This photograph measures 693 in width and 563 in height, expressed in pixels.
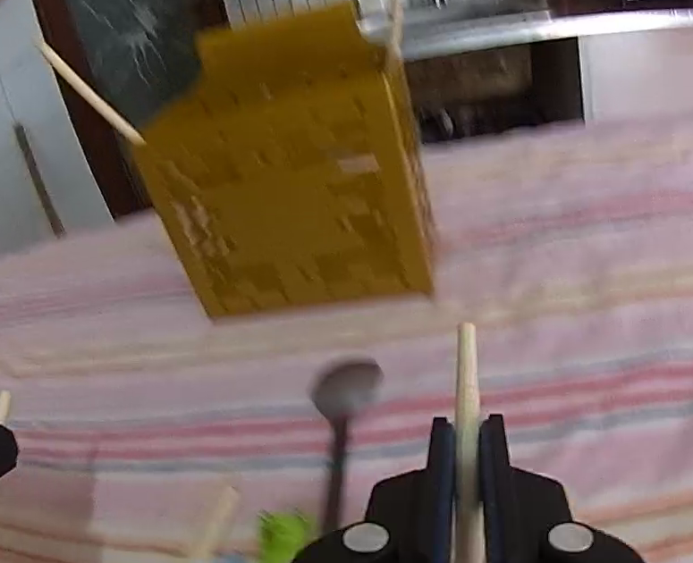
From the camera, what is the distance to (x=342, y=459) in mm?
231

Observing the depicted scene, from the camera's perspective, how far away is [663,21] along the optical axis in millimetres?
828

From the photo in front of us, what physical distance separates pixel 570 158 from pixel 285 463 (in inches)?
11.73

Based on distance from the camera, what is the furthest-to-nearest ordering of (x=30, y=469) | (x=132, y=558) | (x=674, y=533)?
(x=30, y=469) > (x=132, y=558) > (x=674, y=533)

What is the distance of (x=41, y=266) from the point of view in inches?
20.28

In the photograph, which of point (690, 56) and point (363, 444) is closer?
point (363, 444)

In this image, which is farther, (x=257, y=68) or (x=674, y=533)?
(x=257, y=68)

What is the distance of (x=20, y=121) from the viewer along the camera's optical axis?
1635mm

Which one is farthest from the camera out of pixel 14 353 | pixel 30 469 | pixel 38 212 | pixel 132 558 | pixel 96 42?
pixel 38 212

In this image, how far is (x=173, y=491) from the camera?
24.4cm

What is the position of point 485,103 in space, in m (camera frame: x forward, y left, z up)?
(1.068, -0.275, 0.370)

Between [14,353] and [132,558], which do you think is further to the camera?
[14,353]

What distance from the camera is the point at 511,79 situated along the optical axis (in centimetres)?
103.0

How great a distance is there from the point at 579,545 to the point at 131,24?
177.7cm

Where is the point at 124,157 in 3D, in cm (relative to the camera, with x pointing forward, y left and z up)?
(171.8, 75.9, 40.5)

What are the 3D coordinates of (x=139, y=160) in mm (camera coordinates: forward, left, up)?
(295, 120, 67)

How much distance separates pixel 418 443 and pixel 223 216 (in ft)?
0.548

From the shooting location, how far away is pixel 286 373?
29.0 cm

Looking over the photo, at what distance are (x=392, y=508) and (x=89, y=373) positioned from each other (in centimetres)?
31.7

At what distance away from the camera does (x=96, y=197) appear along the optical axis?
70.87 inches

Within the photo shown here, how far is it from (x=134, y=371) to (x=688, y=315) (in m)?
0.321

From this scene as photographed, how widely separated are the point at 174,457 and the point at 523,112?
3.636ft

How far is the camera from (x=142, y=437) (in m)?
0.281
